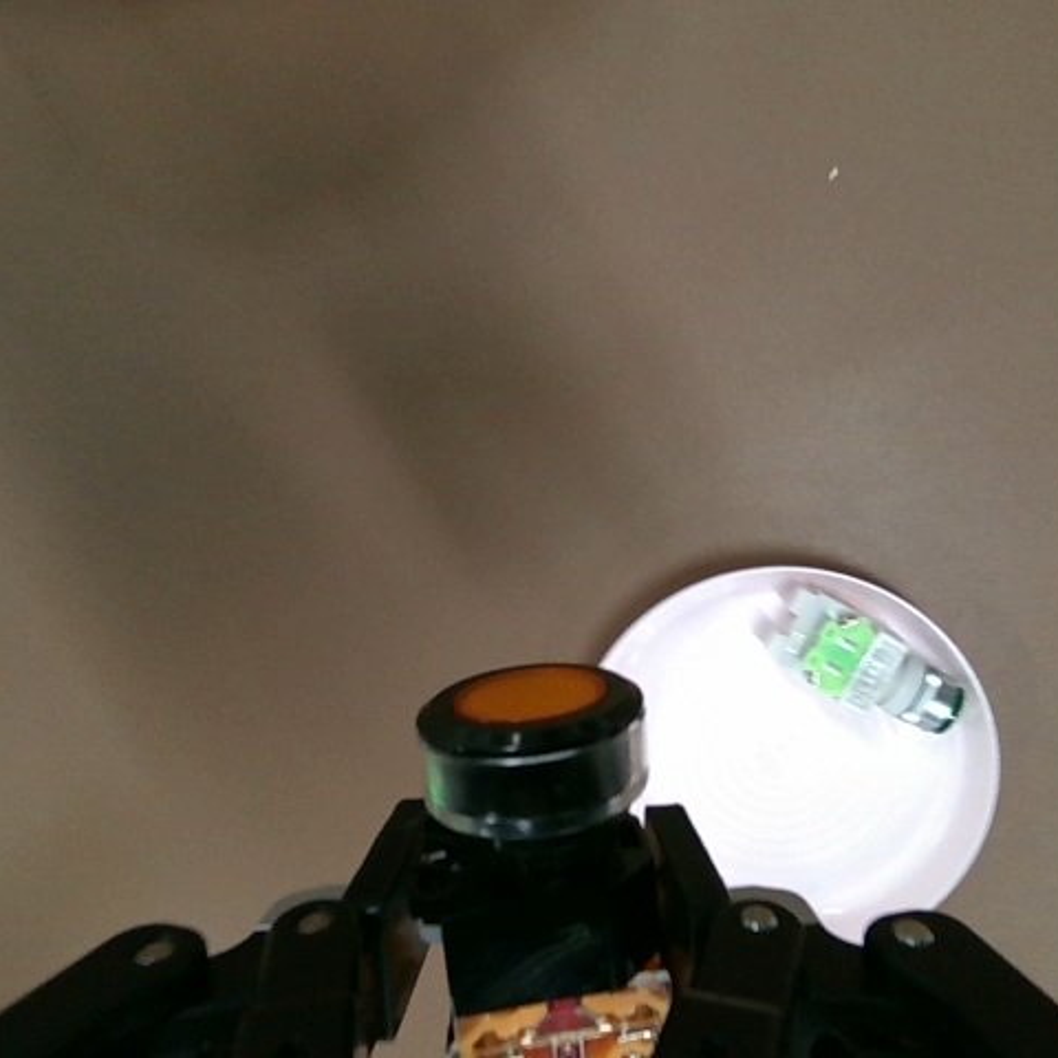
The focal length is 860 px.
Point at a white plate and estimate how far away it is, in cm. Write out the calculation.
Location: (818, 799)
Edge pixels: (653, 610), (968, 865)
Apparent span = √((968 - 653)² + (865 - 610)²) = 405 px
True span ≈ 18.1 cm
Depth = focal length × true span / apparent span = 860 × 18.1 / 405 = 38.4 cm
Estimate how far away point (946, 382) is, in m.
0.36
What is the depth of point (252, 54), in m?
0.37
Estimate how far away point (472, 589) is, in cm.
39.7
